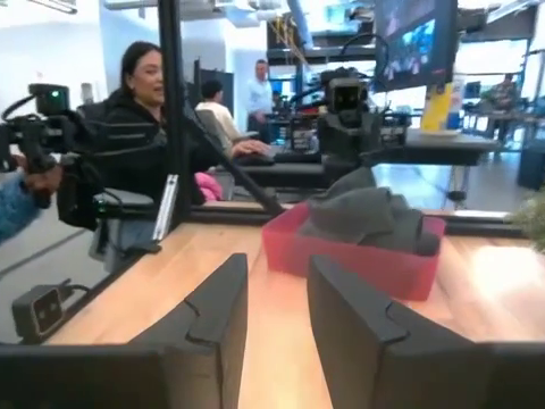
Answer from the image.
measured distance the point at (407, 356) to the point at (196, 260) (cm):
58
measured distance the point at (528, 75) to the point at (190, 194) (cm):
509
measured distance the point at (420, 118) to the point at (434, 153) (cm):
17
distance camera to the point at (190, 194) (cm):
82
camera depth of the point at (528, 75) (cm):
450
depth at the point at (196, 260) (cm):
62
